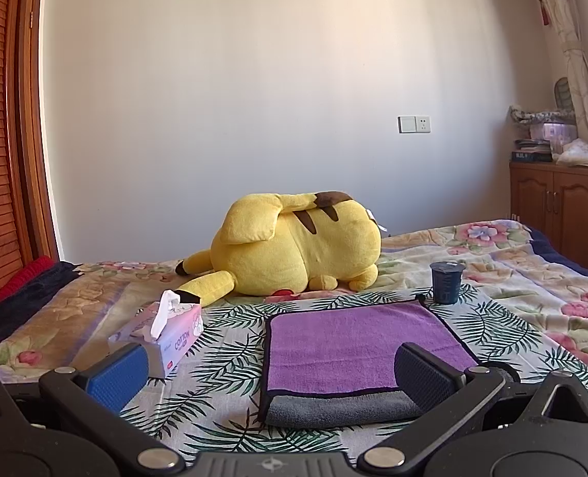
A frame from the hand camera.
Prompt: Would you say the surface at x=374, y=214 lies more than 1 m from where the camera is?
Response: Yes.

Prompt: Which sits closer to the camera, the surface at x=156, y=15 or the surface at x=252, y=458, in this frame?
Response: The surface at x=252, y=458.

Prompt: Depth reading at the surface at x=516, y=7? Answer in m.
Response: 1.68 m.

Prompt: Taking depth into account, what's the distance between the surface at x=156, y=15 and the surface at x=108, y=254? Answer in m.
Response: 1.28 m.

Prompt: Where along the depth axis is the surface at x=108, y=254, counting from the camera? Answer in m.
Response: 1.85 m.

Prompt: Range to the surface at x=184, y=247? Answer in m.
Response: 1.87 m.

